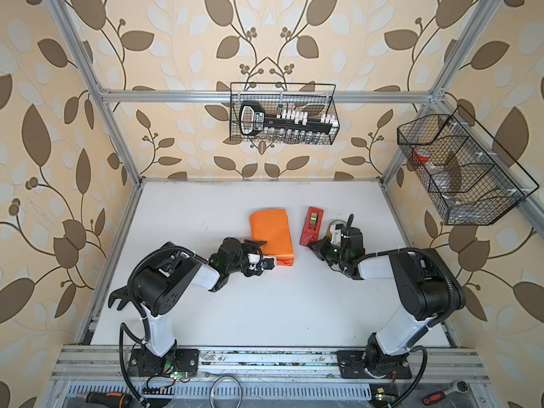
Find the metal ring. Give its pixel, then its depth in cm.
(220, 378), 69.0 cm
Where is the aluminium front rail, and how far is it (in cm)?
(71, 364), 76.8 cm
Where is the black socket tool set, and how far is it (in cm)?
(253, 120), 85.4 cm
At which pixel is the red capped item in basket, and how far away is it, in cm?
(420, 156), 81.6 cm
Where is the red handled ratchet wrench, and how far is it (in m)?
(462, 386), 0.708 m
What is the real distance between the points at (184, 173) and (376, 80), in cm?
86.4
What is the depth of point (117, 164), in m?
1.123
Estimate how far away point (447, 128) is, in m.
0.844
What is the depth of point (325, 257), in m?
0.889
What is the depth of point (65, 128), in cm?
78.9
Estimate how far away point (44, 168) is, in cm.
71.1
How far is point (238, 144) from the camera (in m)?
1.117
